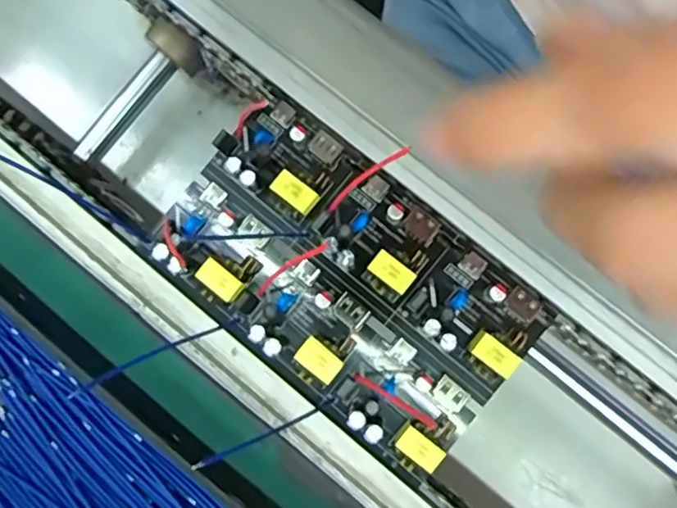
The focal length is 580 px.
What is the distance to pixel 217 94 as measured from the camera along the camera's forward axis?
36.2 centimetres

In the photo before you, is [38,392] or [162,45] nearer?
[38,392]

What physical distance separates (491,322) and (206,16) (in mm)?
181

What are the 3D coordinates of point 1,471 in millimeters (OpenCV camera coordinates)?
(-125, 81, 214)

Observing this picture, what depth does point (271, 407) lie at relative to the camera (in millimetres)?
234

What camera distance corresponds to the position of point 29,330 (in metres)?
0.227

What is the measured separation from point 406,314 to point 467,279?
0.096ft

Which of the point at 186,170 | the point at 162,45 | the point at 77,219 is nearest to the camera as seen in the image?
the point at 77,219

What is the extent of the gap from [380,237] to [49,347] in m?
0.139

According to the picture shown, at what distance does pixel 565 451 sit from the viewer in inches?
13.13

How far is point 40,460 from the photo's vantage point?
215mm

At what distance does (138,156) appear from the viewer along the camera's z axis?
38.3 centimetres

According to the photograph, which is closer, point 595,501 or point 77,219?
point 77,219

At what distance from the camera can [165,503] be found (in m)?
0.219

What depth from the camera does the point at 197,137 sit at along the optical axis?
362mm

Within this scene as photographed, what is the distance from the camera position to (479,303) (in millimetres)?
241

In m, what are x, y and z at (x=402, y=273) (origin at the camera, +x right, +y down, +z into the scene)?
(0.026, 0.008, 0.231)

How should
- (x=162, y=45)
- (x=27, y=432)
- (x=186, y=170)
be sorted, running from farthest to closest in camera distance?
1. (x=186, y=170)
2. (x=162, y=45)
3. (x=27, y=432)

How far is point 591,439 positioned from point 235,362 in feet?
0.722

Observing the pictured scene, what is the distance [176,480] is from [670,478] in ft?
0.899

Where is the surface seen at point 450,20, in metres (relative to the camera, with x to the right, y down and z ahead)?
(0.073, -0.153, 0.378)

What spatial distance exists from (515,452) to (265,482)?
0.177 meters

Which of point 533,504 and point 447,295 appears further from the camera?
point 533,504
